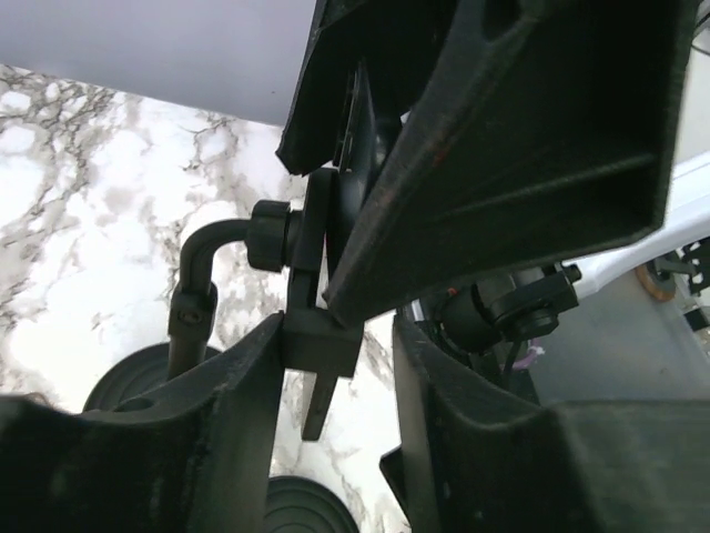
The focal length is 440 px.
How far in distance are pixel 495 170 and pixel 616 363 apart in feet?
1.80

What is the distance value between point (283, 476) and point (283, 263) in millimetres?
207

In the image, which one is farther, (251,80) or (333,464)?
(251,80)

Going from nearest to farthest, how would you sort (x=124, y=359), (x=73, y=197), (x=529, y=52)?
(x=529, y=52) → (x=124, y=359) → (x=73, y=197)

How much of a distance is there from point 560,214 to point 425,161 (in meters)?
0.04

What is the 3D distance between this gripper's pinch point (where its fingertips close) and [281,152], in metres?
0.07

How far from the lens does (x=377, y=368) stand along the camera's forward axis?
39.2 cm

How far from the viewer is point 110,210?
1.171 ft

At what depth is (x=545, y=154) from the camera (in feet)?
0.30

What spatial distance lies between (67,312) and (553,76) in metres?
0.34

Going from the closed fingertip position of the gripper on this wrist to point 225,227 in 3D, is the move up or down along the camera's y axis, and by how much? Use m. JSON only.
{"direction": "up", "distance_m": 0.035}

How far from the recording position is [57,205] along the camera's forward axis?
34.0 cm

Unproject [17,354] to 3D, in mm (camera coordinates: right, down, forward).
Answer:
(-221, 54, 278)

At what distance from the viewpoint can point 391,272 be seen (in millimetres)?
104

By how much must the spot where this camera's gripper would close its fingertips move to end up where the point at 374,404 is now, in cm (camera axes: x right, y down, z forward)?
(2.0, 9.5, 22.2)

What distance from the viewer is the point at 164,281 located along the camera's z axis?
34.6cm

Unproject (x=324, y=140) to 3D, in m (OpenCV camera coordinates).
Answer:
(-0.013, -0.049, 0.162)

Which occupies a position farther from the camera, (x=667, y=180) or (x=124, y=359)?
(x=124, y=359)

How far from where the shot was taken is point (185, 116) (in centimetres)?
44.7

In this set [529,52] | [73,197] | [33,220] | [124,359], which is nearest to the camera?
[529,52]

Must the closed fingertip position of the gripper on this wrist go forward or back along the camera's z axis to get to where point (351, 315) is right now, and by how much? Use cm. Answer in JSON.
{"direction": "back", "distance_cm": 3.6}

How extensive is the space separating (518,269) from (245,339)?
2.89 inches

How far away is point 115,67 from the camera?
1.446 ft

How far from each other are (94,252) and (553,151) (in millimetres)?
345

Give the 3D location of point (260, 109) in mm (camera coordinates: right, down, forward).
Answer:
(-118, -196, 523)

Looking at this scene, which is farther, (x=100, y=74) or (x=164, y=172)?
(x=100, y=74)

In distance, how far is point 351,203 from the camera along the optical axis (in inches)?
5.04
